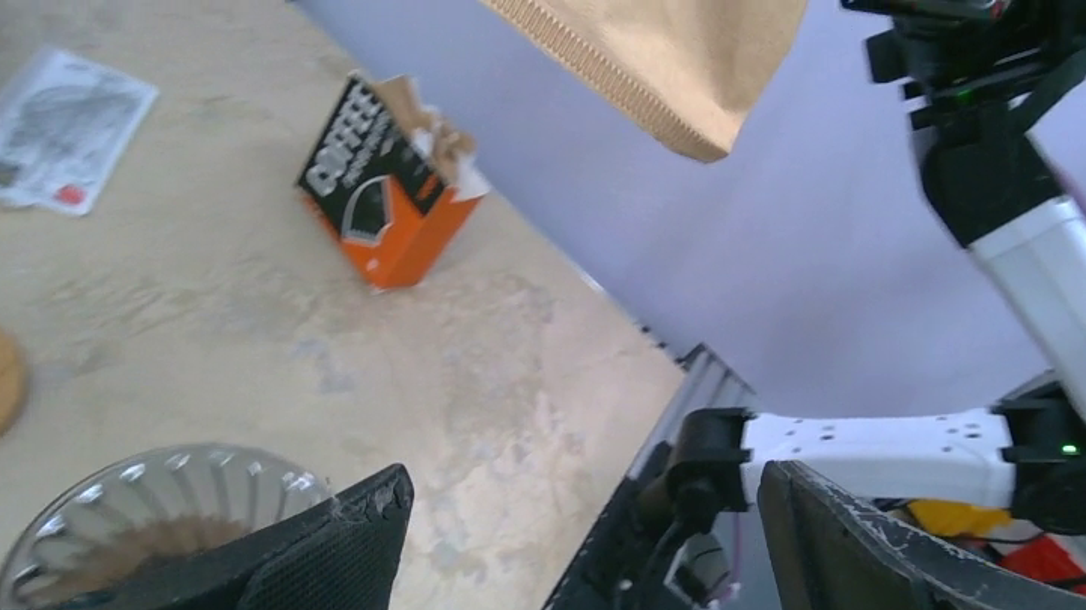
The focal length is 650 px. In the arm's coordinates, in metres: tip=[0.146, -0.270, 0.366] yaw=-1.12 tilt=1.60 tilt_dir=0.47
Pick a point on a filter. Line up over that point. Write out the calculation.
Filter: at (661, 62)
Where the gripper would land: below the image
Gap right in the image ≈ -0.017 m
Gap up in the image ≈ 0.100 m
Image right, in the arm's axes = (cos(yaw), sin(yaw)) = (cos(-1.12), sin(-1.12)) = (0.436, -0.900)
Image up, in the arm's axes = (-sin(yaw), cos(yaw)) = (0.900, 0.436)
Move = gap right × image right + gap up × image up = -0.017 × (0.436, -0.900) + 0.100 × (0.900, 0.436) = (0.083, 0.059) m
Goal = tip + move = (0.146, -0.270) + (0.083, 0.059) = (0.229, -0.211) m
Length of the move = √(0.083² + 0.059²) = 0.102 m
Already lined up (within 0.02 m)? 0.102 ≥ 0.02, so no
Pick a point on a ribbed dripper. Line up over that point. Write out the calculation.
Ribbed dripper: at (149, 499)
Where the gripper would land: below the image
Gap right in the image ≈ -0.098 m
Gap up in the image ≈ 0.048 m
Image right, in the arm's axes = (cos(yaw), sin(yaw)) = (cos(-1.12), sin(-1.12)) = (0.436, -0.900)
Image up, in the arm's axes = (-sin(yaw), cos(yaw)) = (0.900, 0.436)
Move = gap right × image right + gap up × image up = -0.098 × (0.436, -0.900) + 0.048 × (0.900, 0.436) = (0.000, 0.109) m
Goal = tip + move = (0.146, -0.270) + (0.000, 0.109) = (0.146, -0.161) m
Length of the move = √(0.000² + 0.109²) = 0.109 m
Already lined up (within 0.02 m)? 0.109 ≥ 0.02, so no
